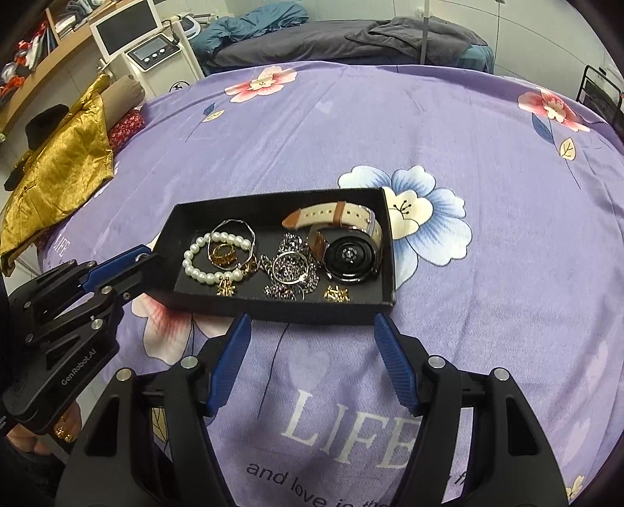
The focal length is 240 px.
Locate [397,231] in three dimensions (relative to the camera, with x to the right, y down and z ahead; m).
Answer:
(0.074, -0.018, 0.197)

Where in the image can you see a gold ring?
[223,254]

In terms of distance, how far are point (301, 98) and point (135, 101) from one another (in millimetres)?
493

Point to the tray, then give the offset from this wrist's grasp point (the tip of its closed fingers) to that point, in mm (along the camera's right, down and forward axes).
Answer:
(273, 304), offset (-25, -4, 16)

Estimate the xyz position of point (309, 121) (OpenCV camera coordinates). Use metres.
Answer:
(-0.002, -0.193, 0.315)

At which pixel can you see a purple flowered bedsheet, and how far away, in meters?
(487,195), 0.188 meters

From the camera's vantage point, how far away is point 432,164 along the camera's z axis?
22.6 centimetres

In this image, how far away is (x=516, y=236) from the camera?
159 mm

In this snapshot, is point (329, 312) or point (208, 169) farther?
point (208, 169)

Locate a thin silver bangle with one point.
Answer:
(233, 234)

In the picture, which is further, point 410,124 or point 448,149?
point 410,124

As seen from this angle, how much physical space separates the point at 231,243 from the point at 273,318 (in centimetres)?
9.1

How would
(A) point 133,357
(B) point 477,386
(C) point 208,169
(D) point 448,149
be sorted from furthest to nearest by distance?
(C) point 208,169, (D) point 448,149, (A) point 133,357, (B) point 477,386

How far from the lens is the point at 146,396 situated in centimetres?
5.8

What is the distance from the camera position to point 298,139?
0.296 m

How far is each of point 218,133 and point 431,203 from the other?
34.8 centimetres

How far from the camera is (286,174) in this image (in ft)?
0.870

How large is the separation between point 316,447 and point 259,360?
0.079m

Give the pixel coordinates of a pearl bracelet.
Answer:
(202, 257)

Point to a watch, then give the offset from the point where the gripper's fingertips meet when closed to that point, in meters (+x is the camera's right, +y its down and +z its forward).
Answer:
(348, 256), offset (0.028, -0.034, 0.058)

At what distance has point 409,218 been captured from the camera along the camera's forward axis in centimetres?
19.9

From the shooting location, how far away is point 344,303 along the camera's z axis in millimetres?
132

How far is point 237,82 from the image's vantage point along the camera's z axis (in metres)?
0.464
